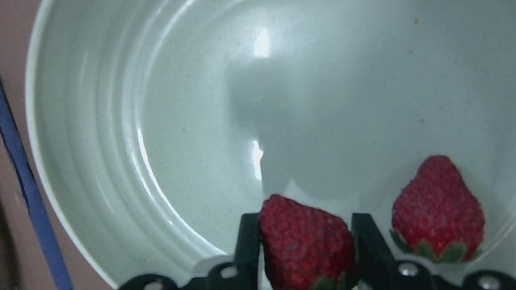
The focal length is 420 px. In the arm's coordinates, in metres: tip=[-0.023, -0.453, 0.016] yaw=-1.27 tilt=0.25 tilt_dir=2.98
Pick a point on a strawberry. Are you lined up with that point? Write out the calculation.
Strawberry: pixel (308, 249)
Going straight down, the gripper lands at: (307, 239)
Gap right in the picture ≈ 0.002 m
Gap up in the picture ≈ 0.015 m (as if seen from straight overhead; perspective puts the point's pixel below the landing spot)
Picture right, in the arm's axes = (cos(yaw), sin(yaw)) = (cos(-1.27), sin(-1.27)) = (0.296, -0.955)
Picture up, in the arm's axes = (-sin(yaw), cos(yaw)) = (0.955, 0.296)
Move = gap right · picture right + gap up · picture up = 0.002 · (0.296, -0.955) + 0.015 · (0.955, 0.296) = (0.015, 0.003) m
Goal = tip + move = (-0.023, -0.453) + (0.015, 0.003) = (-0.008, -0.450) m
Distance to move = √(0.015² + 0.003²) = 0.015 m
Lined up (within 0.02 m)? 0.015 < 0.02, so yes
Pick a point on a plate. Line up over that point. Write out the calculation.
Plate: pixel (315, 95)
Going straight down, the gripper lands at: (307, 239)
Gap right in the picture ≈ 0.001 m
Gap up in the picture ≈ 0.054 m
Picture right, in the arm's axes = (cos(yaw), sin(yaw)) = (cos(-1.27), sin(-1.27)) = (0.296, -0.955)
Picture up, in the arm's axes = (-sin(yaw), cos(yaw)) = (0.955, 0.296)
Move = gap right · picture right + gap up · picture up = 0.001 · (0.296, -0.955) + 0.054 · (0.955, 0.296) = (0.052, 0.015) m
Goal = tip + move = (-0.023, -0.453) + (0.052, 0.015) = (0.029, -0.438) m
Distance to move = √(0.052² + 0.015²) = 0.054 m
Lined up before moving (within 0.02 m)? 0.054 ≥ 0.02, so no
